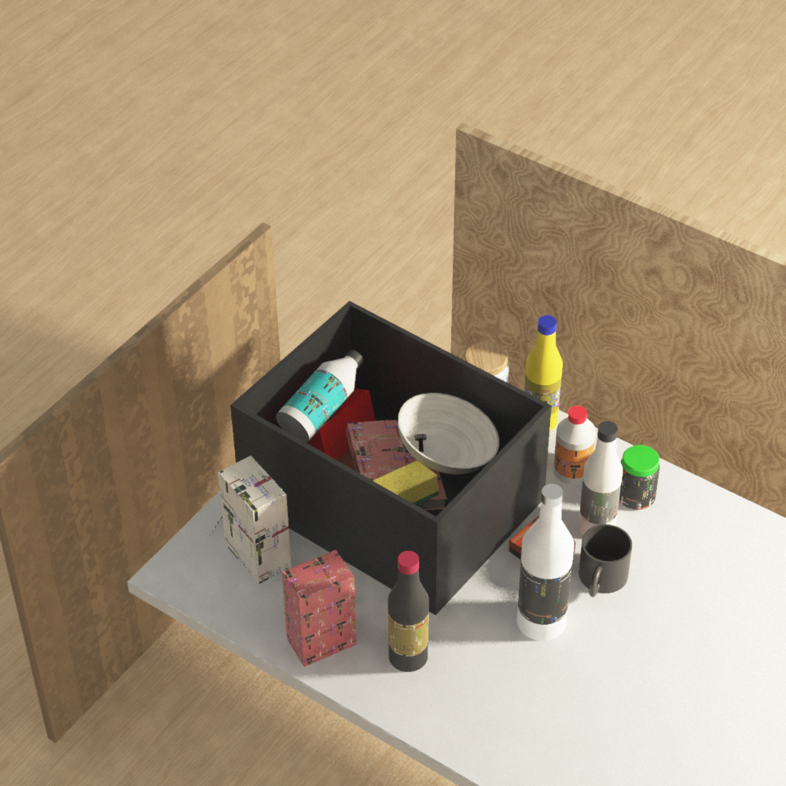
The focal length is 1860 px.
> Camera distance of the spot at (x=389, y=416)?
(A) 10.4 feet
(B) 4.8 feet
(A) 10.4 feet
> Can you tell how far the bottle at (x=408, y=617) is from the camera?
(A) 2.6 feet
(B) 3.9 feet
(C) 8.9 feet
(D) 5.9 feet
(C) 8.9 feet
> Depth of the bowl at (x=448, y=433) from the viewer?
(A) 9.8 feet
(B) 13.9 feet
(A) 9.8 feet
